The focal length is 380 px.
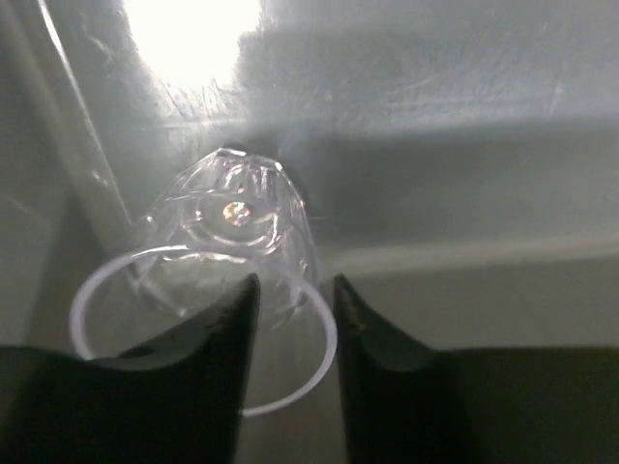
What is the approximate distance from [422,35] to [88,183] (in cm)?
16.5

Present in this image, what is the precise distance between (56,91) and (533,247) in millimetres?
254

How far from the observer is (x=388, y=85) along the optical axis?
0.170m

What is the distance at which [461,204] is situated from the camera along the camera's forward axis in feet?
0.672

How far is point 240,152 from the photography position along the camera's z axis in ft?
0.604

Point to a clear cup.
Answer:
(232, 217)

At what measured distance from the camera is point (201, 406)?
72mm

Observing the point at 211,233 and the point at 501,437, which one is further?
the point at 211,233

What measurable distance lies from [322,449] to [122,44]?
185mm

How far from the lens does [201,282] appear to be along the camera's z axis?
198 mm

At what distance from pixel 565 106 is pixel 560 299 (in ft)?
0.315

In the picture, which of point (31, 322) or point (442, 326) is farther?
point (442, 326)

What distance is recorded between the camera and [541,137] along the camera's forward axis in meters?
0.185

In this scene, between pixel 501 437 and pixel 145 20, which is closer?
pixel 501 437

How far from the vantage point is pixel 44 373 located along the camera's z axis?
1.37 inches

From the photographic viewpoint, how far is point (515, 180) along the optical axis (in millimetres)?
198

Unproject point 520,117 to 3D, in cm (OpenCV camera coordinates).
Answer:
(10.1, -5.6, 18.0)

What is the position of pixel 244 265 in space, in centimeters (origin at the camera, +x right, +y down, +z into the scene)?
(-3.4, 1.6, 19.8)
